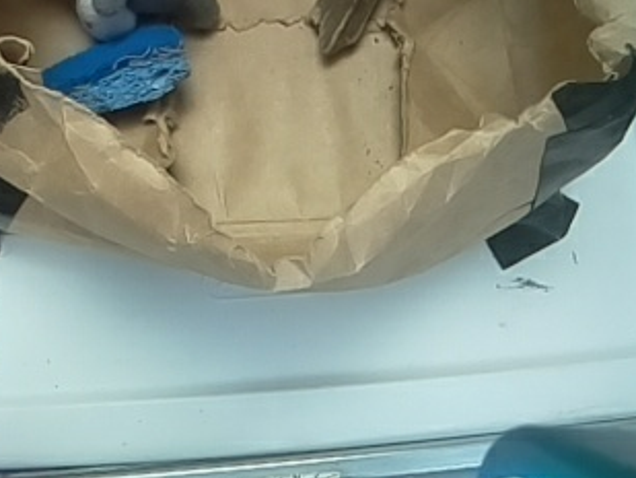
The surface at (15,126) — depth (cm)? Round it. 16 cm.
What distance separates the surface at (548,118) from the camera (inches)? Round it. 7 in.
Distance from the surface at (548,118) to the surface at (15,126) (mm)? 135 mm.
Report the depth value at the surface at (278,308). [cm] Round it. 29 cm.
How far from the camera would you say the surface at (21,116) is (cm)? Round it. 16 cm.
